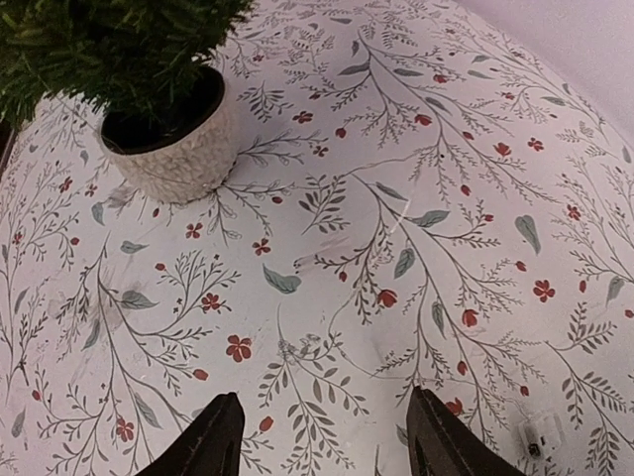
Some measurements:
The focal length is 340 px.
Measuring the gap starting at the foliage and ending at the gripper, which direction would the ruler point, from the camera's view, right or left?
right
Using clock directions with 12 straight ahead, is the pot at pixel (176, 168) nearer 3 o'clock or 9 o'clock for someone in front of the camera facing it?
3 o'clock
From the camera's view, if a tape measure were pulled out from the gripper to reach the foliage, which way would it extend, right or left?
left
